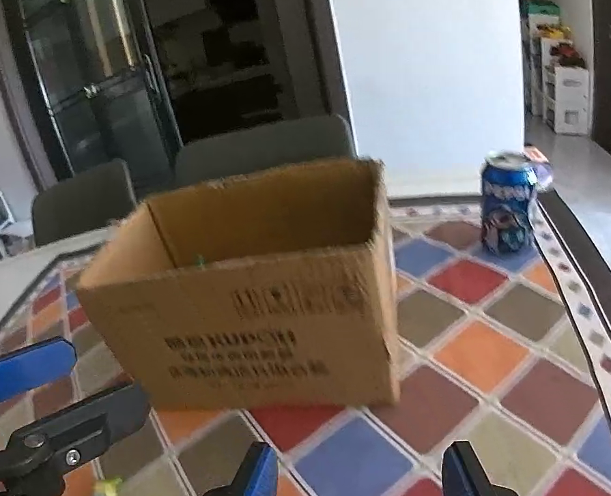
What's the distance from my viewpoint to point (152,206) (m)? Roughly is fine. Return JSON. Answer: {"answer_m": 0.41}
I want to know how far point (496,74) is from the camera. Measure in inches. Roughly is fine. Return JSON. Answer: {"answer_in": 48}
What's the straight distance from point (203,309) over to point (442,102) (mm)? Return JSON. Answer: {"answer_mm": 1290}
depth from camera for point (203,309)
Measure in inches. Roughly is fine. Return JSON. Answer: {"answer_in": 11}
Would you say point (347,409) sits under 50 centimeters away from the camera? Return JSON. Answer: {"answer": true}
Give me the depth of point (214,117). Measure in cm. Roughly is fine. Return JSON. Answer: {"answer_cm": 350}
